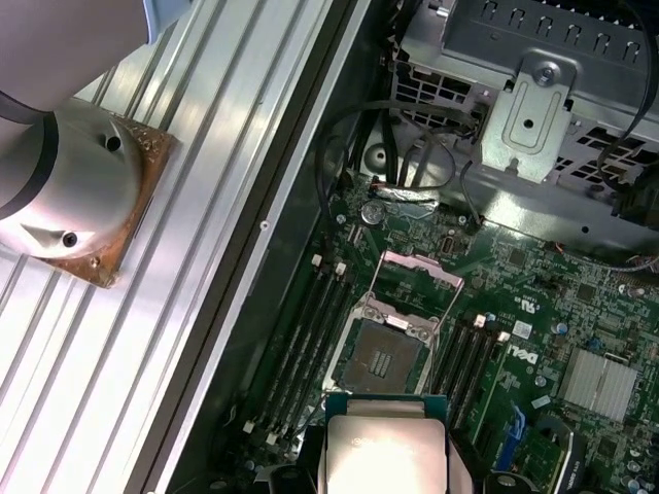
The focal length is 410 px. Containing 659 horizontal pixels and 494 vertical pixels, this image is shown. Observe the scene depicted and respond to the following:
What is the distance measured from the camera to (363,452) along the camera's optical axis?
0.158 meters

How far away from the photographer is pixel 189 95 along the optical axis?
358mm

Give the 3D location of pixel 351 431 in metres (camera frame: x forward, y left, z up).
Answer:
(0.162, -0.008, -0.071)

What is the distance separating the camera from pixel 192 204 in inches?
13.90

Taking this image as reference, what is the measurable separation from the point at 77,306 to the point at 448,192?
0.337 metres

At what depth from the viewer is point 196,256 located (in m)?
0.350

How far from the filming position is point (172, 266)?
35.0 centimetres

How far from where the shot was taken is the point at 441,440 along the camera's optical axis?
15.6 cm

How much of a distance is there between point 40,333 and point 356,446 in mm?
316

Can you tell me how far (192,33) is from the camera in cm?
36.0

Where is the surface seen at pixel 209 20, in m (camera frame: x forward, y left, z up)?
(0.359, 0.108, 0.207)

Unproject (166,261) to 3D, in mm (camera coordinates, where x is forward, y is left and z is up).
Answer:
(350, 142, -8)

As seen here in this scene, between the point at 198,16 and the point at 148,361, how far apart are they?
1.000 feet

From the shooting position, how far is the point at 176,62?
36.0 cm

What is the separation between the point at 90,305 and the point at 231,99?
0.706 feet

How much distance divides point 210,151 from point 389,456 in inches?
11.37

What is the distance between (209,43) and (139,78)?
70 mm

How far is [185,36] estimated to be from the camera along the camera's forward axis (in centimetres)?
36.0
